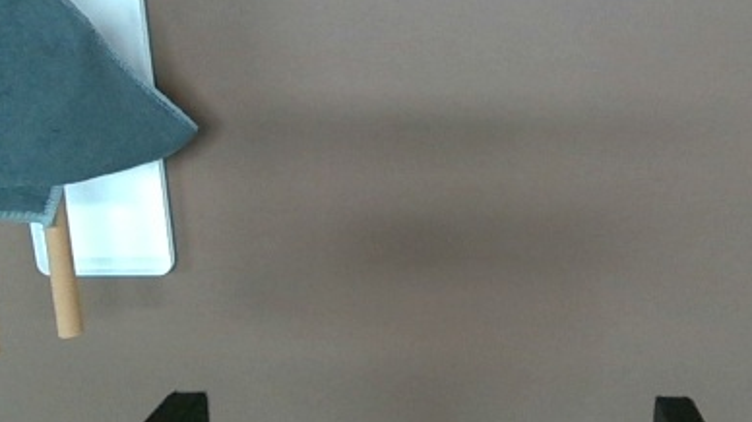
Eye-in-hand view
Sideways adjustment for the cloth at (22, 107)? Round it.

26 cm left

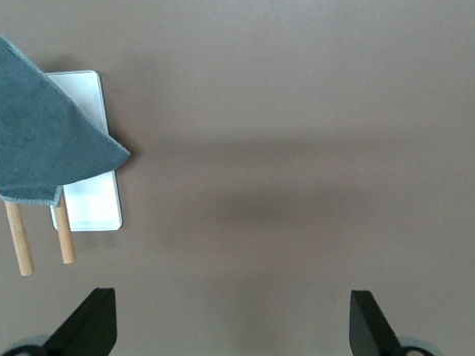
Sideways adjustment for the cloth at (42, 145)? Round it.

24 cm left

